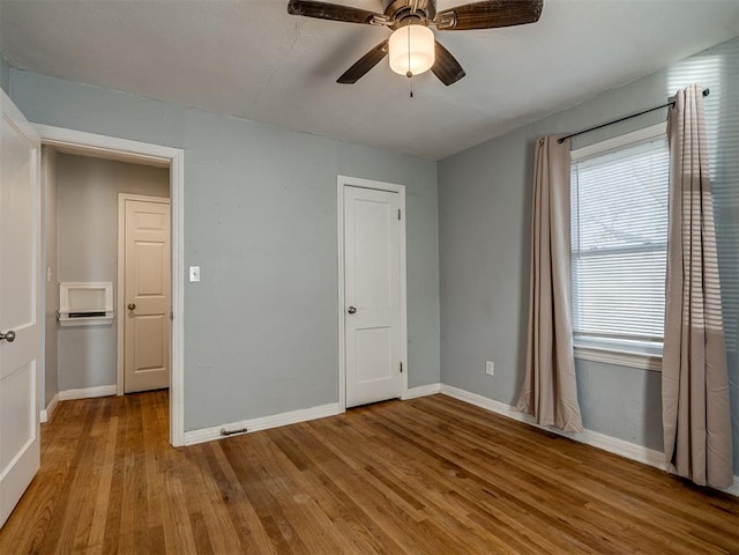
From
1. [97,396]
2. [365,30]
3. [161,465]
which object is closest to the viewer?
[365,30]

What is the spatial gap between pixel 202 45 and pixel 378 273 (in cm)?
230

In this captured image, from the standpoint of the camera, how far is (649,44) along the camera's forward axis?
2.14m

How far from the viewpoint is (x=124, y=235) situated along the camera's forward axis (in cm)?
421

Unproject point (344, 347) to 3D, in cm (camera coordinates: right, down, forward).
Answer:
(-23, 64, 353)

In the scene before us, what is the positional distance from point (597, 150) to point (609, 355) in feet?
4.68

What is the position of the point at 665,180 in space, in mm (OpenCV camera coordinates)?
(1840, -599, 2398)

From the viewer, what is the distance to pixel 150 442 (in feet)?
9.38

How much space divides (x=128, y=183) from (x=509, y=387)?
4.44m

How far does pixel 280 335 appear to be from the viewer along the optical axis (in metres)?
3.22

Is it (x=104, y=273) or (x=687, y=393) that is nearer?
(x=687, y=393)

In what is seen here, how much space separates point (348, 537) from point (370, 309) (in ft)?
7.04

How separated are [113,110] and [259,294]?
1608 mm

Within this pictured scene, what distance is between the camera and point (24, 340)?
83.0 inches

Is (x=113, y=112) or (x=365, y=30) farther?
(x=113, y=112)

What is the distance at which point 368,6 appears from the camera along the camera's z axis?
1838 mm

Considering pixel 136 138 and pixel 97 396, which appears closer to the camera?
pixel 136 138

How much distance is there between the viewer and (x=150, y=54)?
2.22 m

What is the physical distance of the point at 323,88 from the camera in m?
2.61

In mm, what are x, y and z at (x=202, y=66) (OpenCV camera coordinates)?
(-1011, -1277, 2340)

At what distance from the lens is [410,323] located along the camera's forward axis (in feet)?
13.1

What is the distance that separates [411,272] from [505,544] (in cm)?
261

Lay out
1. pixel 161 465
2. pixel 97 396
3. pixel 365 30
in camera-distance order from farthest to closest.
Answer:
pixel 97 396
pixel 161 465
pixel 365 30
